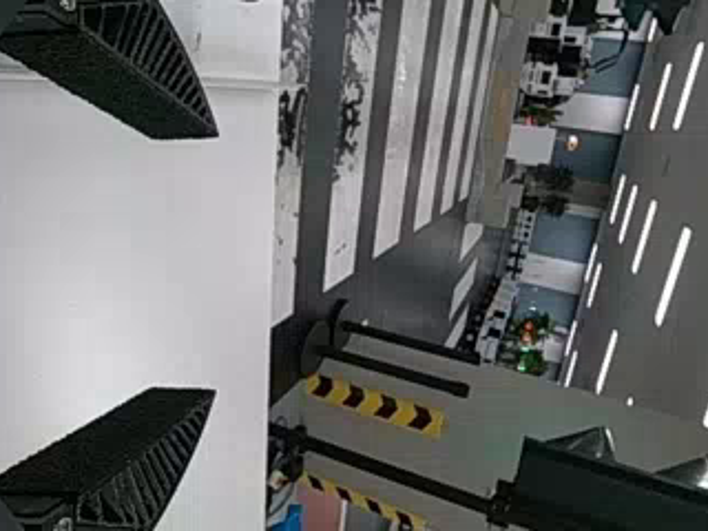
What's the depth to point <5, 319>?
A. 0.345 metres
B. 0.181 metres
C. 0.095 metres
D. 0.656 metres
A
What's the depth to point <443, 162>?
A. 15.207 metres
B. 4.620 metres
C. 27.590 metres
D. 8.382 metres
B
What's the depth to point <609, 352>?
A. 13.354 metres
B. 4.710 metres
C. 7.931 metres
C
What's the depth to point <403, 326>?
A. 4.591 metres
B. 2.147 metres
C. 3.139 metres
A
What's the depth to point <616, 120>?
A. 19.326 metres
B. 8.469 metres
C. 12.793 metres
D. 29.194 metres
C
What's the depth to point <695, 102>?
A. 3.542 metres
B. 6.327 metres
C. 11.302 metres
B
